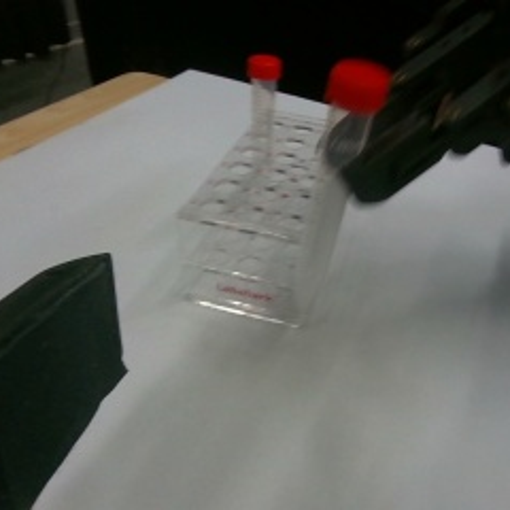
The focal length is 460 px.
Prompt: How wide do my fingers need to spread to hold the red cap at column 358, row 90? Tell me briefly.
Response: 0.020 m or so.

Prompt: What's the range from the camera to the red cap at column 358, row 90? Tell me briefly.
Response: About 0.159 m from the camera.

